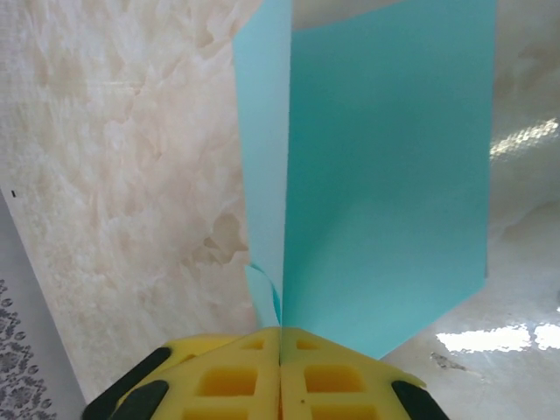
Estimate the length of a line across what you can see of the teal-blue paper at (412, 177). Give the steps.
Actual size ≈ 8.0 cm
Opposite edges: (288, 173), (487, 180)
Apparent size = sqrt((487 - 288)^2 + (180 - 173)^2) = 199 px
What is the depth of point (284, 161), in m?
0.16
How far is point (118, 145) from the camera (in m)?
0.26
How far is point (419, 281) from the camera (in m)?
0.13
